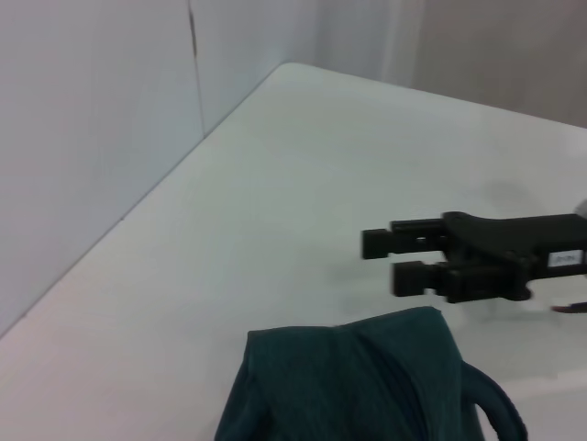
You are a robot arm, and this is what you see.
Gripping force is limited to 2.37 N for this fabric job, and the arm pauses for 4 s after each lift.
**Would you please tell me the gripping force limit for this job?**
The gripping force limit is 2.37 N.

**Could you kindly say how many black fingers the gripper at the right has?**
Two fingers

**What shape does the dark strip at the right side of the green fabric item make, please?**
A curved arch

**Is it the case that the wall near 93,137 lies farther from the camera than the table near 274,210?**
nope

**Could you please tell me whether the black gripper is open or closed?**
The gripper is open.

